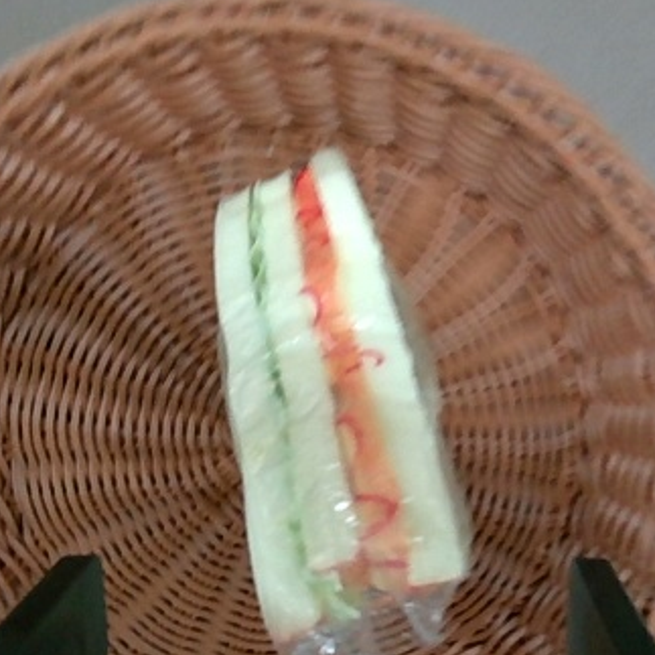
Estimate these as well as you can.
the sandwich located at (329, 412) L-R distance from jaws (meters; count left as positive) = +0.006
forward reach from the jaw tips to the sandwich located at (329, 412) (meters) = 0.039
gripper-frame vertical shift to the sandwich located at (329, 412) (meters; count up as positive) = +0.023
